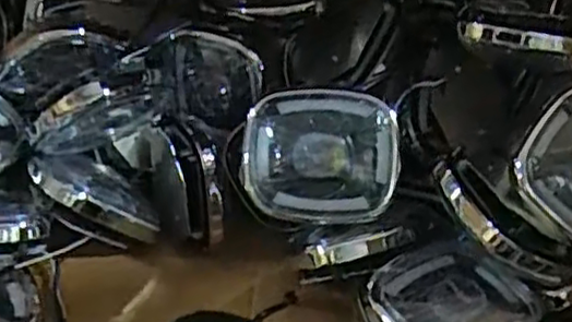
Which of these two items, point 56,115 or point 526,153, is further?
point 56,115

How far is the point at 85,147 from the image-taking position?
60.5 cm

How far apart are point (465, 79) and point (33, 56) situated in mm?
336

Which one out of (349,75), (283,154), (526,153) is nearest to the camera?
(526,153)

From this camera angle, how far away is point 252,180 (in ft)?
1.80

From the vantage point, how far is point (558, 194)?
1.591 feet

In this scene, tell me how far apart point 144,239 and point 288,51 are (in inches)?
7.80

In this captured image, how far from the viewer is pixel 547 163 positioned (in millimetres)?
477

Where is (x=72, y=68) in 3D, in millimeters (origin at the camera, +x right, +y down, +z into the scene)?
(-168, -73, 597)

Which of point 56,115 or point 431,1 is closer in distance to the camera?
point 56,115

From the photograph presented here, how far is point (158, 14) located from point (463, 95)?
26.2 cm

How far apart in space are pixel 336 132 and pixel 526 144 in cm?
13.3

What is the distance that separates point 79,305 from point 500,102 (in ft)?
1.18

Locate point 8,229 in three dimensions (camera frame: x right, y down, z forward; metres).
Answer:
(-0.201, 0.050, 0.552)

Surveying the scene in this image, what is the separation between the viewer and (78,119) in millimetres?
568

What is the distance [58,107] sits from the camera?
0.56 m

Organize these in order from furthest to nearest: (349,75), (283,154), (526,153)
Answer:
(349,75)
(283,154)
(526,153)

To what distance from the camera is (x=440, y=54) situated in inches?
23.81

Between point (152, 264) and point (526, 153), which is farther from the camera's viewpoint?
point (152, 264)

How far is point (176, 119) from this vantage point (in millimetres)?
635

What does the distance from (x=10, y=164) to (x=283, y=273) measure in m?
0.23

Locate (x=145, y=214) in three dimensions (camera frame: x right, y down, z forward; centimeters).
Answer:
(-11.5, 4.4, 61.8)

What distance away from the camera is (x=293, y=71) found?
0.64 m
